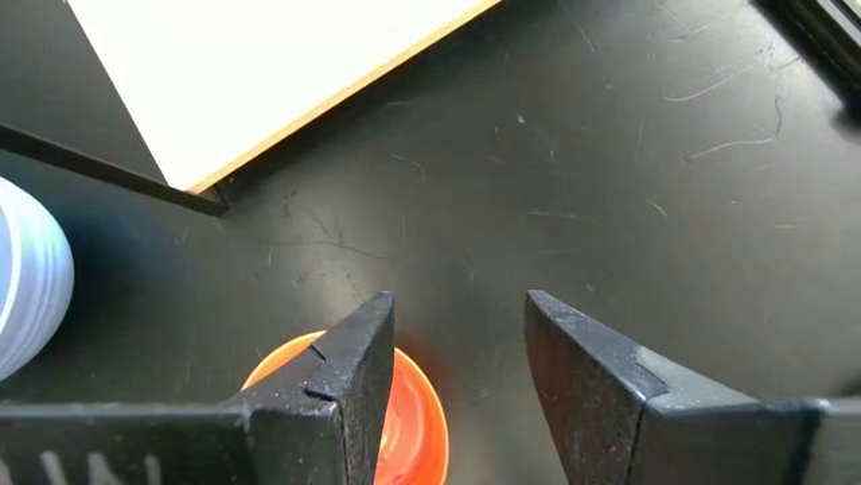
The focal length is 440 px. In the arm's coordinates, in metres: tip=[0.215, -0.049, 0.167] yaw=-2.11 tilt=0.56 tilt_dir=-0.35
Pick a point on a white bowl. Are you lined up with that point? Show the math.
White bowl: at (36, 268)
Spot straight below the gripper: (476, 322)
Error right in the picture: about -0.241 m
Error up in the picture: about 0.027 m
Picture right, in the arm's axes = (cos(yaw), sin(yaw)) = (cos(-2.11), sin(-2.11)) = (-0.513, -0.858)
Picture up, in the arm's axes = (-sin(yaw), cos(yaw)) = (0.858, -0.513)
Move = error right * picture right + error up * picture up = -0.241 * (-0.513, -0.858) + 0.027 * (0.858, -0.513) = (0.147, 0.193) m
New position = tip + move = (0.215, -0.049) + (0.147, 0.193) = (0.362, 0.144) m
Length of the move = sqrt(0.147^2 + 0.193^2) = 0.243 m
Lined up (within 0.02 m)? 0.243 >= 0.02, so no
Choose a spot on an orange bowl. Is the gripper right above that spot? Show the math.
Orange bowl: at (413, 442)
Spot straight below the gripper: (476, 322)
Error right in the picture: about -0.039 m
Error up in the picture: about -0.072 m
Picture right, in the arm's axes = (cos(yaw), sin(yaw)) = (cos(-2.11), sin(-2.11)) = (-0.513, -0.858)
Picture up, in the arm's axes = (-sin(yaw), cos(yaw)) = (0.858, -0.513)
Move = error right * picture right + error up * picture up = -0.039 * (-0.513, -0.858) + (-0.072) * (0.858, -0.513) = (-0.042, 0.070) m
New position = tip + move = (0.215, -0.049) + (-0.042, 0.070) = (0.173, 0.021) m
Length of the move = sqrt((-0.042)^2 + 0.070^2) = 0.082 m
Lined up (within 0.02 m)? 0.082 >= 0.02, so no
